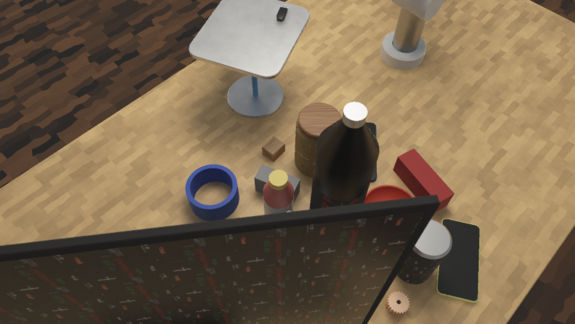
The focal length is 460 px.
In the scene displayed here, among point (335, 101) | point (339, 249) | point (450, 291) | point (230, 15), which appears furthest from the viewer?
point (335, 101)

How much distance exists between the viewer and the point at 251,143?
3.065 feet

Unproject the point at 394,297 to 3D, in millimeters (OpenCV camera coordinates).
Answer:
(172, 218, 744)

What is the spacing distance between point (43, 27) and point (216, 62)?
80.98 inches

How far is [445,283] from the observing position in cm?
77.2

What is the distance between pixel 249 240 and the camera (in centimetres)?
35.4

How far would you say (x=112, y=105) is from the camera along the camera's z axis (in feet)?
7.01

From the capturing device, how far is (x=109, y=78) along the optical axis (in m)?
2.23

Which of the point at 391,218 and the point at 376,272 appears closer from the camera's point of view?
the point at 391,218

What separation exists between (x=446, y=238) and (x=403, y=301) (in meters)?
0.13

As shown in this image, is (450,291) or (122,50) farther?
(122,50)

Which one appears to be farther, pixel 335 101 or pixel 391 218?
pixel 335 101

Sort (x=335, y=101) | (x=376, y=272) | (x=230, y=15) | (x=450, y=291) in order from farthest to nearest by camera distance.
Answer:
(x=335, y=101) > (x=230, y=15) > (x=450, y=291) > (x=376, y=272)

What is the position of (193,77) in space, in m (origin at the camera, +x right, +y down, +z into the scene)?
(-0.209, -0.188, 1.030)

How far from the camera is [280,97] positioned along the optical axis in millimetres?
991

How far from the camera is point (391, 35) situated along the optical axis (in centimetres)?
106.1

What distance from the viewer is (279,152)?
904mm

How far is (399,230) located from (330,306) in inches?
7.92

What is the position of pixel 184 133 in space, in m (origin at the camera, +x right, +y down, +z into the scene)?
(-0.211, -0.058, 0.946)

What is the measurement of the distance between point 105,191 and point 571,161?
0.91 m

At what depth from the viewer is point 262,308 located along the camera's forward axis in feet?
1.67

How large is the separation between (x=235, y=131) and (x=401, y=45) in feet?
1.35

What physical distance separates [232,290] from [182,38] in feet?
7.01
